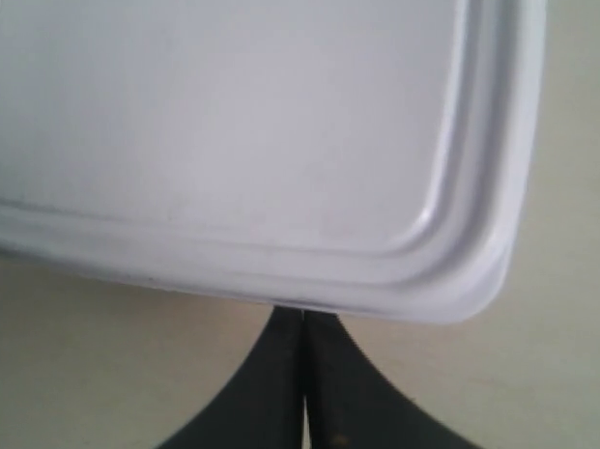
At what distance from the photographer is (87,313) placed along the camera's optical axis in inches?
8.48

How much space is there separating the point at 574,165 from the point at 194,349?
0.495 feet

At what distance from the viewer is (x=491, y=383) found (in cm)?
15.2

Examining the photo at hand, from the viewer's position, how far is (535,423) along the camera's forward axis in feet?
0.48

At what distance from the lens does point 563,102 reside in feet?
0.50

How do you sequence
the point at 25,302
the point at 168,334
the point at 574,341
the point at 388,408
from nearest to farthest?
the point at 388,408 → the point at 574,341 → the point at 168,334 → the point at 25,302

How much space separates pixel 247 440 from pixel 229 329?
0.13 m

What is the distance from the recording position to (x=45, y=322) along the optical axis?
22.4cm

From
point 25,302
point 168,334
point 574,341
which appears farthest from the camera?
point 25,302

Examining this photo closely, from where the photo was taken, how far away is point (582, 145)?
149 mm

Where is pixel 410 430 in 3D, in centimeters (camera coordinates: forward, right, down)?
(6.7, 1.5, 2.8)

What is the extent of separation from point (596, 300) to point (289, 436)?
118mm

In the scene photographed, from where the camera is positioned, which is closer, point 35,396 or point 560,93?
point 560,93

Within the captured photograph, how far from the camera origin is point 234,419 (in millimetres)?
71

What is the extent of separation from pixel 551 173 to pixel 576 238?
2.2 centimetres

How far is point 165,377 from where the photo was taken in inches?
7.74

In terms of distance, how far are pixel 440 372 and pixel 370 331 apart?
0.03 m

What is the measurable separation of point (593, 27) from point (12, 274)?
0.27 meters

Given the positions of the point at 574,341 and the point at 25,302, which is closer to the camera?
the point at 574,341

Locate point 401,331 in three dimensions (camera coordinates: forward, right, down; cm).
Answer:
(16.4, 3.4, 3.6)

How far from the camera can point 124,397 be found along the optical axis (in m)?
0.20

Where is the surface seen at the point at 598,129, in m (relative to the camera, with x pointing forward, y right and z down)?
(0.148, 0.092, -0.029)

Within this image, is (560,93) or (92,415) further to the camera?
(92,415)
